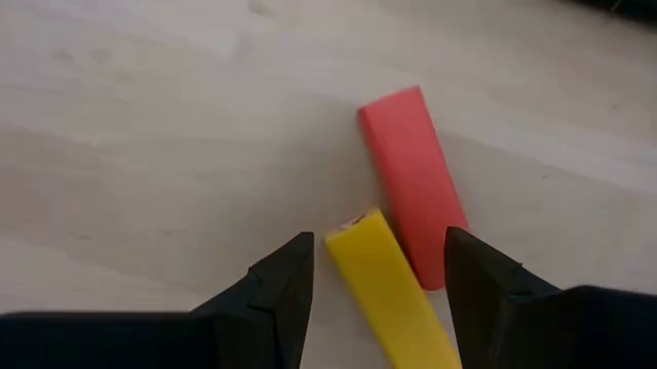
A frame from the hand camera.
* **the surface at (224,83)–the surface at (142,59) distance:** 3 cm
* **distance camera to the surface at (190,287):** 14 cm
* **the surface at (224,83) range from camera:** 13 cm
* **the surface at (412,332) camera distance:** 12 cm
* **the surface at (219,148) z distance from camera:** 13 cm
